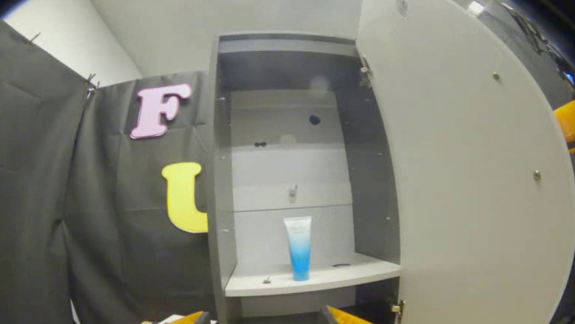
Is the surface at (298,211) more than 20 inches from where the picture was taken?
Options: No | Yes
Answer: Yes
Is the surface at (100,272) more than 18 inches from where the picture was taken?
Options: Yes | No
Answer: Yes
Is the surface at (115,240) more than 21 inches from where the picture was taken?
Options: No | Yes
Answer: Yes
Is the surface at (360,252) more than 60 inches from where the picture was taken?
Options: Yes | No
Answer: No
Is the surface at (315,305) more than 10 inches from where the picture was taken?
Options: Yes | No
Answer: Yes
